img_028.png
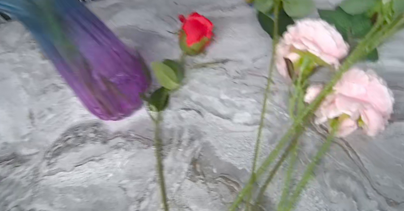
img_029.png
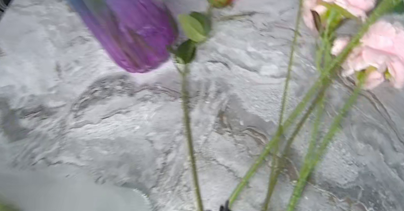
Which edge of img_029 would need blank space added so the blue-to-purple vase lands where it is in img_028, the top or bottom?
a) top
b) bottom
a) top
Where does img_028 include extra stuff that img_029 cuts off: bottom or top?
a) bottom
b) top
b) top
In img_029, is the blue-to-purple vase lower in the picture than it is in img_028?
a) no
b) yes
a) no
